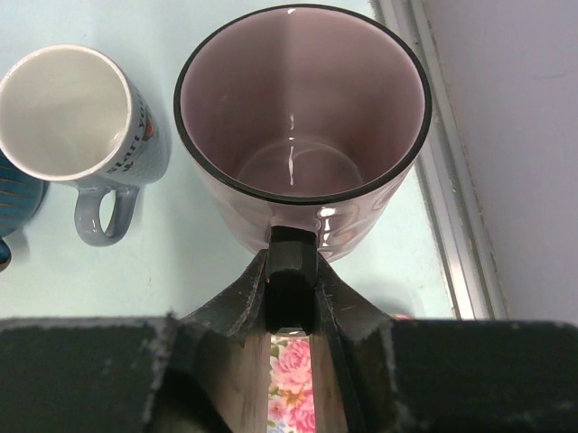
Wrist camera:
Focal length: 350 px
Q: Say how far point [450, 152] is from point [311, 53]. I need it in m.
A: Looks like 0.162 meters.
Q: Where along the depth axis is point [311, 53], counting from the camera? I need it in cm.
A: It's roughly 14.8 centimeters from the lens.
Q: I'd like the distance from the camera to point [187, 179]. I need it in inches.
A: Depth: 10.0 inches.
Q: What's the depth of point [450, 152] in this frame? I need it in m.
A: Its depth is about 0.264 meters.
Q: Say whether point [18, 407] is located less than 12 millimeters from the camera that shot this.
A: No.
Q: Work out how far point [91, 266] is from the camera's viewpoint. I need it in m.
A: I'd estimate 0.249 meters.
